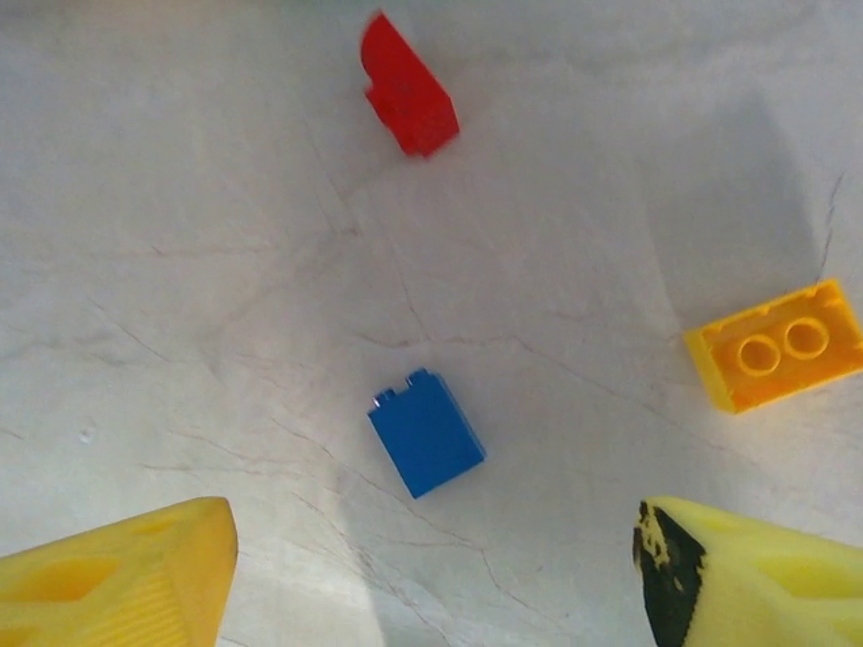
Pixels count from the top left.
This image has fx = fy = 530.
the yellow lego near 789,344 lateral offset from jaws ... right: 12 centimeters
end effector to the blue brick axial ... 10 centimeters
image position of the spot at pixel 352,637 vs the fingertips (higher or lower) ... lower
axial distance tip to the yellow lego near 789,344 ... 9 centimeters
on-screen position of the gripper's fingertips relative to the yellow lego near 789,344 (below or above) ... below
